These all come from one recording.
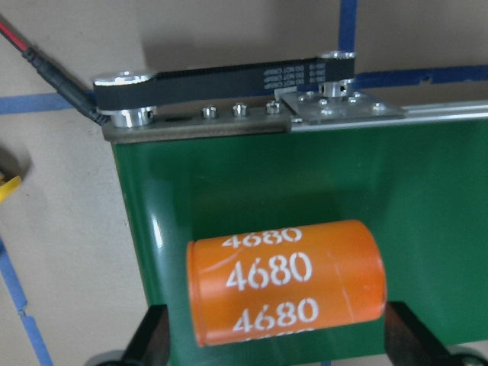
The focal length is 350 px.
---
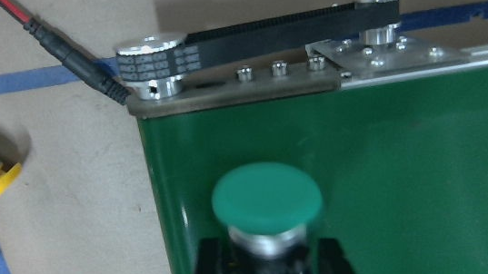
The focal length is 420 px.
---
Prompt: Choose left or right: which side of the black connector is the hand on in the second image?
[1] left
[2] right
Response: 2

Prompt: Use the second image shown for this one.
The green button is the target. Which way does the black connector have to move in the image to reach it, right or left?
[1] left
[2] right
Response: 2

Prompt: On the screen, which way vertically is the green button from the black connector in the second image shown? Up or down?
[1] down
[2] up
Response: 1

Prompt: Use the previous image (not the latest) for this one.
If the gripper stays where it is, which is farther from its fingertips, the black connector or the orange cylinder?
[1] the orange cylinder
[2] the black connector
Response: 2

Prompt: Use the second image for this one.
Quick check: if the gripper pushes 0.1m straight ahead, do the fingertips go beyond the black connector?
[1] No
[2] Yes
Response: 2

